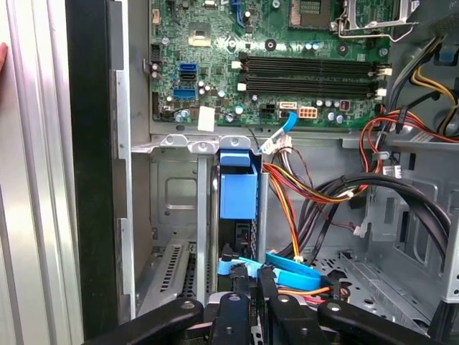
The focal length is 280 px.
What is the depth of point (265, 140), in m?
0.312
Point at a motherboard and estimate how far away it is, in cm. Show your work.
Pixel: (234, 62)
Endpoints: (150, 63), (386, 64)
Size in pixels = √((386 - 150)² + (64 - 63)²) = 236 px
True size ≈ 24.5 cm
Distance = focal length × true size / size in pixels = 280 × 24.5 / 236 = 29.1 cm
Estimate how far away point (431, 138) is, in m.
0.277
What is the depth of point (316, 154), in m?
0.326
